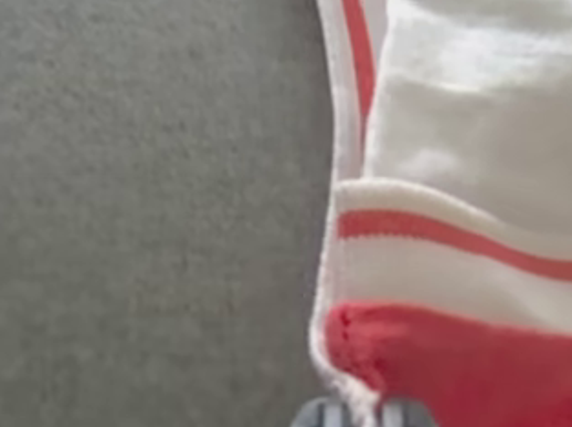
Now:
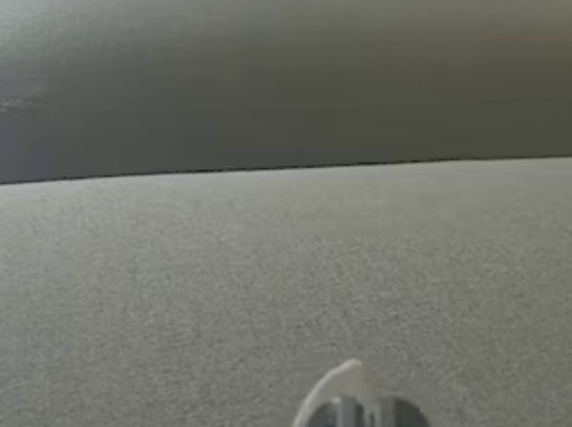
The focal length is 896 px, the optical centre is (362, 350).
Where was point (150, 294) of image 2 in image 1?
out of view
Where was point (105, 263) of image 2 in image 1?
out of view
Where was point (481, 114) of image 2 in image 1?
out of view
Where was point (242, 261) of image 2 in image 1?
out of view
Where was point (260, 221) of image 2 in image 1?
out of view
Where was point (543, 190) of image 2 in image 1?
out of view
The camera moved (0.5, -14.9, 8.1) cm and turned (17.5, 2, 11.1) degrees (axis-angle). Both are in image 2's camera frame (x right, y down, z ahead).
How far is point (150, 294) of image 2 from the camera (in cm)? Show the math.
Match in image 1: out of view, so can't triangulate
Depth ≈ 27.6 cm
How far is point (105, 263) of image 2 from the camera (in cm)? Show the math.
Match in image 1: out of view, so can't triangulate
Depth ≈ 29.0 cm
